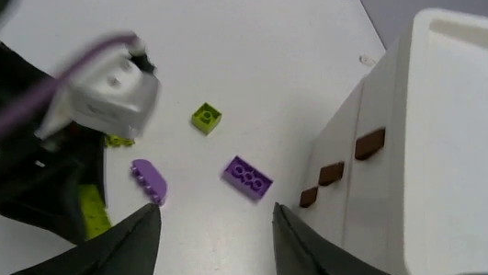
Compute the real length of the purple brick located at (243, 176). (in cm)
6.5 cm

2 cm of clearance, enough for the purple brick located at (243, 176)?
No

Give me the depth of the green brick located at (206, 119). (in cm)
52.2 cm

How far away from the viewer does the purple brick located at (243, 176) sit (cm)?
49.5 cm

